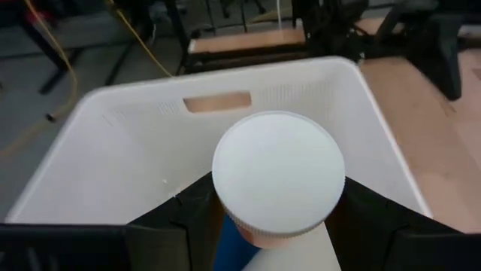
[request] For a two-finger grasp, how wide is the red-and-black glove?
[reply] This photo doesn't show any red-and-black glove.
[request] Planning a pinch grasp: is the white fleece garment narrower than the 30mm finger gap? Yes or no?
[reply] I can't see the white fleece garment here.
[request] Find the white-capped bottle. Give the pixel, then the depth in mm.
[reply] (278, 175), 80mm
